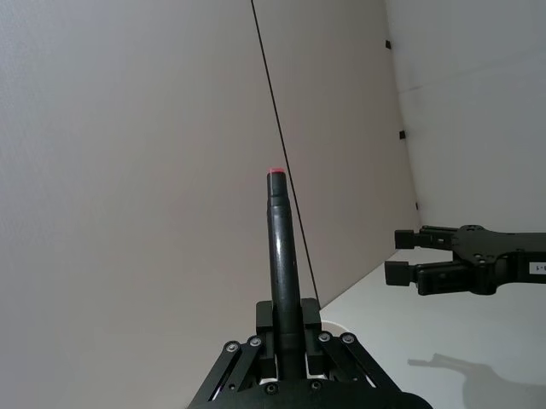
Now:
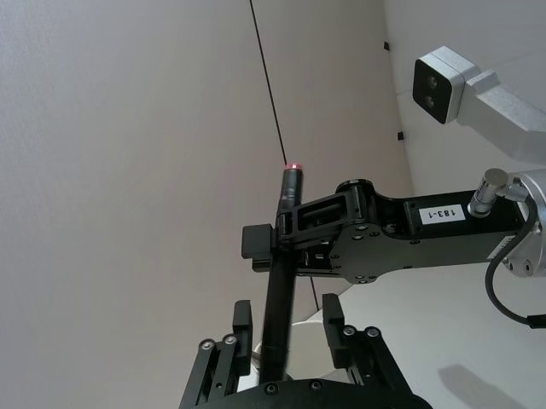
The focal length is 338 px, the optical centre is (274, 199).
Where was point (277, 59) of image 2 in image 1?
[278, 58]
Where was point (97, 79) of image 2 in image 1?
[98, 78]
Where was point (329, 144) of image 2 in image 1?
[331, 143]
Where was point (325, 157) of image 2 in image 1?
[326, 156]
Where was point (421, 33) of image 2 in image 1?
[423, 32]
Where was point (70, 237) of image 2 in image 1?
[71, 235]
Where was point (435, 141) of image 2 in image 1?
[437, 141]
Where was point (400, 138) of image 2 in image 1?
[402, 137]
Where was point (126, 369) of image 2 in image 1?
[127, 367]
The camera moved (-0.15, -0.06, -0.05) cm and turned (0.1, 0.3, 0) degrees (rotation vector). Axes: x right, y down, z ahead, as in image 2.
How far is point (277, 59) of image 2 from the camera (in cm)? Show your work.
Same point in image 1: (278, 58)
Lens distortion: small
Corrected for the turn = (278, 58) rotated by (-0.1, -0.3, 0) degrees = (276, 59)
Shift in x = 276 - 277 = -1 px, too small to triangulate
Depth by eye ~ 52.7 cm
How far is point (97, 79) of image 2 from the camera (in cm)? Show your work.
Same point in image 1: (98, 78)
Lens distortion: small
Corrected for the turn = (98, 78) rotated by (-0.1, -0.3, 0) degrees = (96, 78)
Shift in x = 96 - 97 = -1 px, too small to triangulate
Depth by eye ~ 35.3 cm
